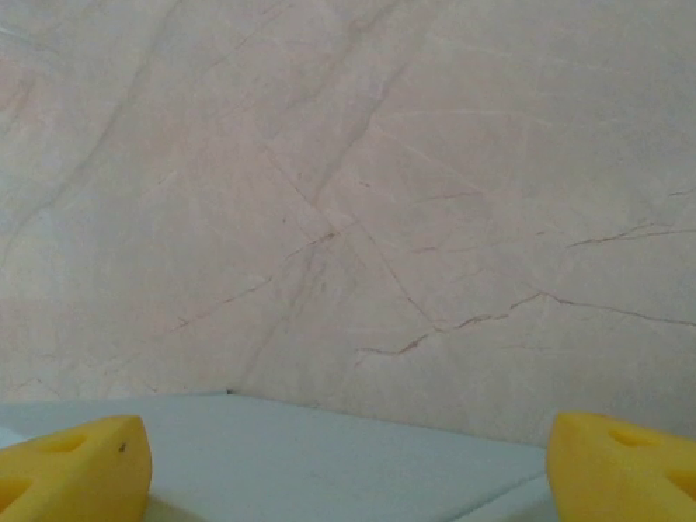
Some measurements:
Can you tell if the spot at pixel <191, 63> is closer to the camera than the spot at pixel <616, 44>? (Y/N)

N

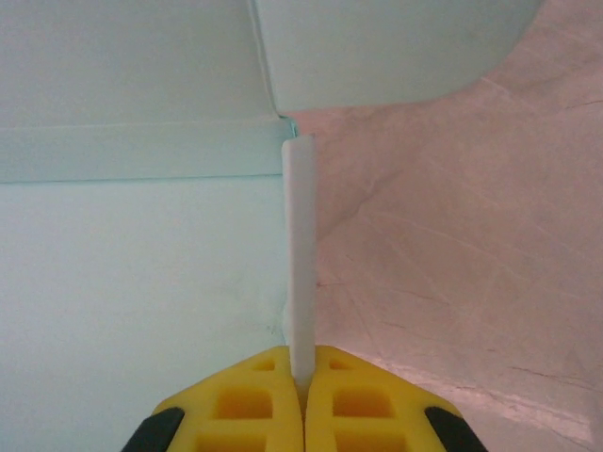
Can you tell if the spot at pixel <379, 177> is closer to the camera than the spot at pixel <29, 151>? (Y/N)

N

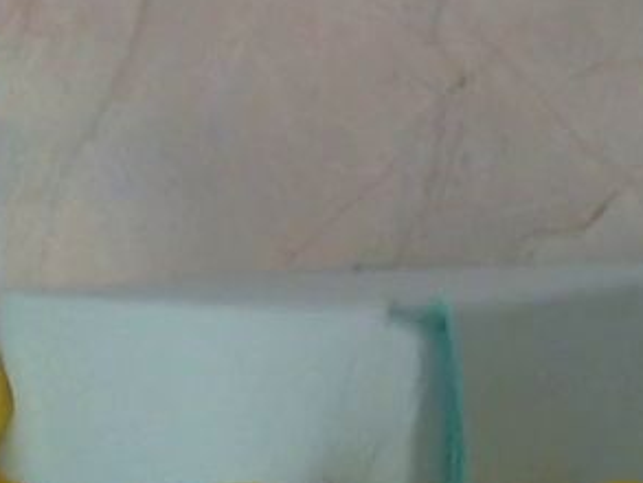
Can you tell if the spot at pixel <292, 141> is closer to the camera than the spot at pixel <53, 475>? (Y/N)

N

